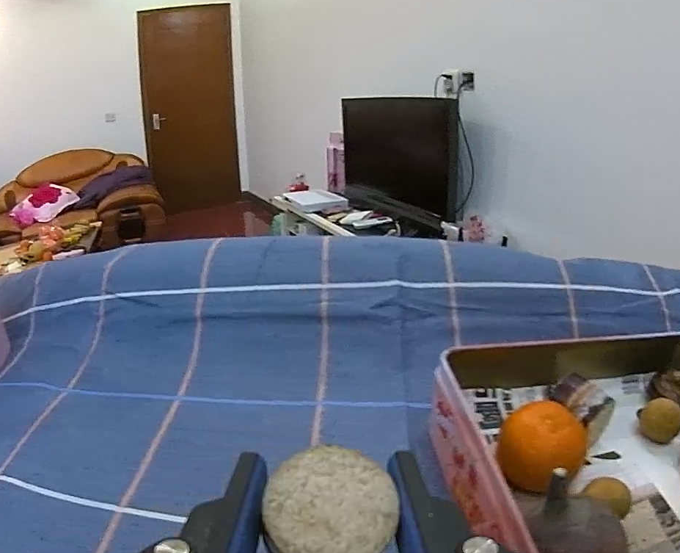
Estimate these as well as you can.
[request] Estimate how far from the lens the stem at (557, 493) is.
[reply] roughly 12.8 cm
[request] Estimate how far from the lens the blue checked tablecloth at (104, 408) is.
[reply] roughly 24.9 cm
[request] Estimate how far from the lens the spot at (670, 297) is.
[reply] roughly 29.2 cm
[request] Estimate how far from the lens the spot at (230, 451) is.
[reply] roughly 22.0 cm
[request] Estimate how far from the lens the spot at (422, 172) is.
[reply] roughly 163.0 cm
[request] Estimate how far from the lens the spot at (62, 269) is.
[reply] roughly 35.0 cm
